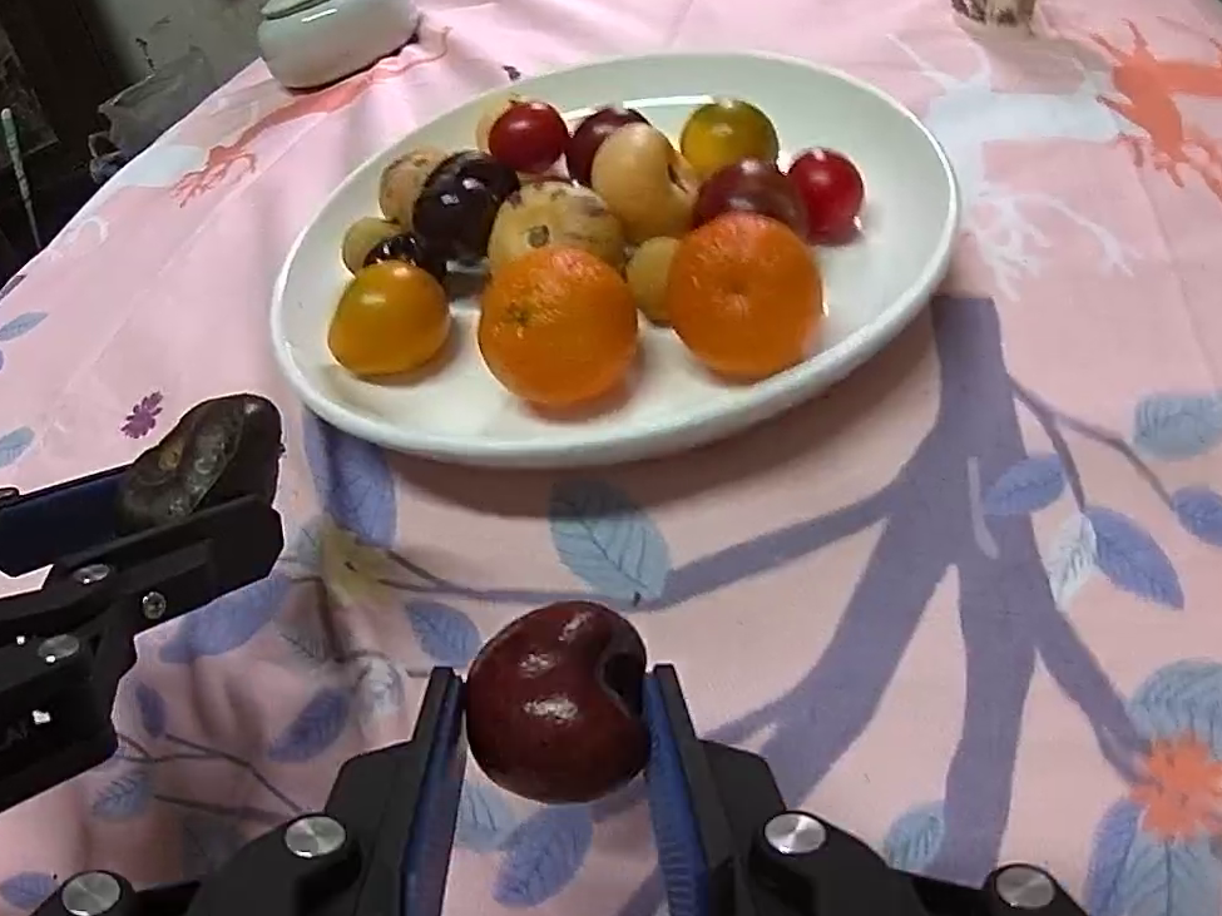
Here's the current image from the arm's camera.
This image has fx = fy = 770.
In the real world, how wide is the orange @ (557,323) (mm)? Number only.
45
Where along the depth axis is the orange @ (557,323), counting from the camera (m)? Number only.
0.207
